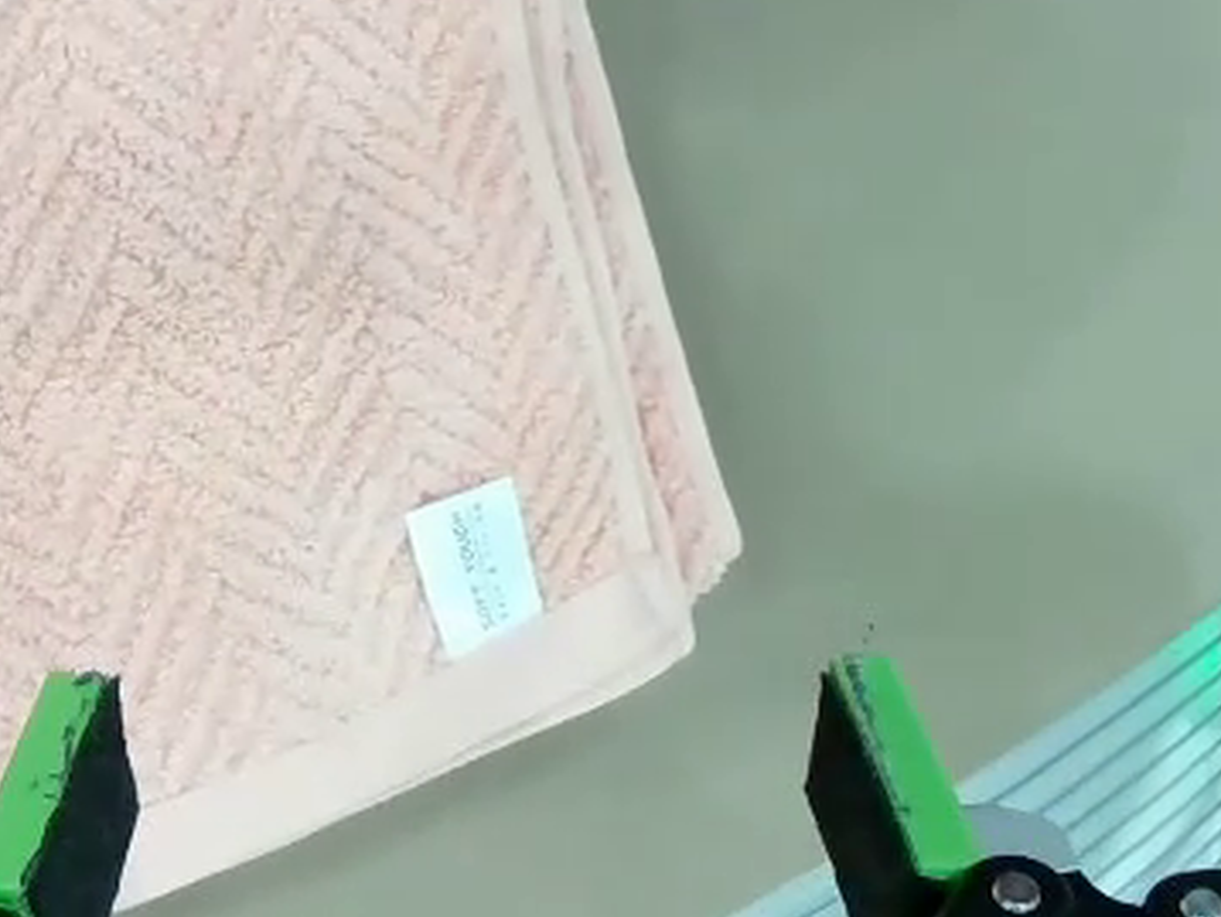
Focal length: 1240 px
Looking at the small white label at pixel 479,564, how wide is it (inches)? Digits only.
1.0
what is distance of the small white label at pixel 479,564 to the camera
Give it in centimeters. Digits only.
27.5
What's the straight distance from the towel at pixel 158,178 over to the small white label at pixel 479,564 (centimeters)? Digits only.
11.0
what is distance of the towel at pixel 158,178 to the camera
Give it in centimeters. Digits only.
24.0
